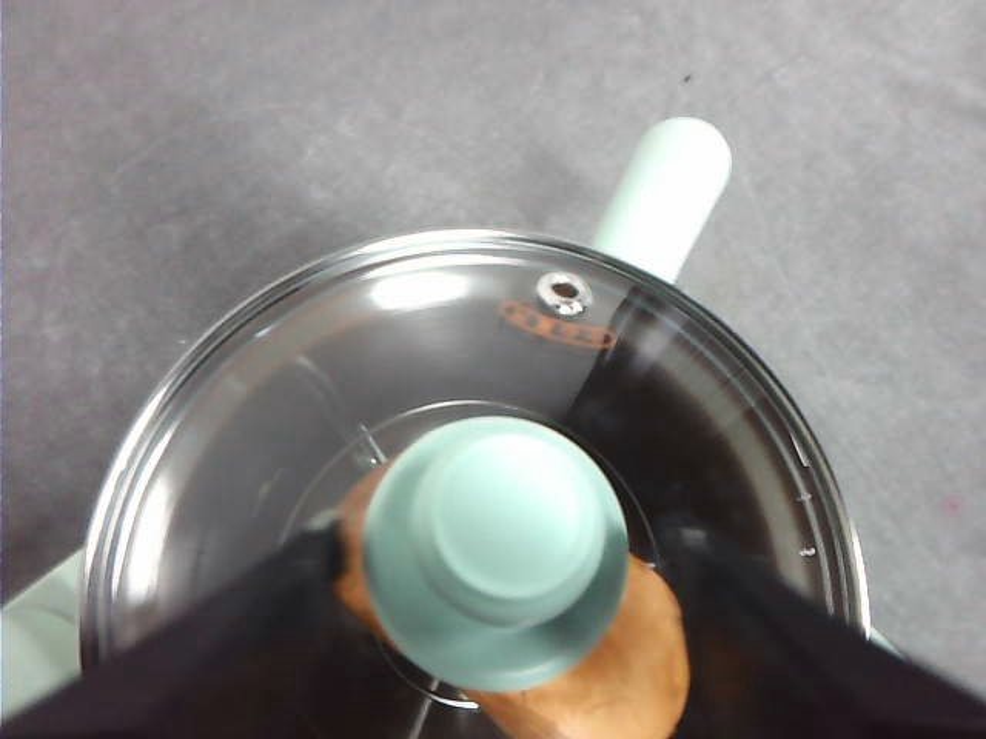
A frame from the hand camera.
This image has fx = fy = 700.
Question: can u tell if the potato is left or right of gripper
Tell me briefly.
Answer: To center on the potato, the arm must translate right.

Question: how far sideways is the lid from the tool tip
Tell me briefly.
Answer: Relative to the jaws, the side-to-side position of the lid is 8 millimetres left.

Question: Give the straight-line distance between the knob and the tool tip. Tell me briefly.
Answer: The distance separating the knob from the fingertips is 17 millimetres.

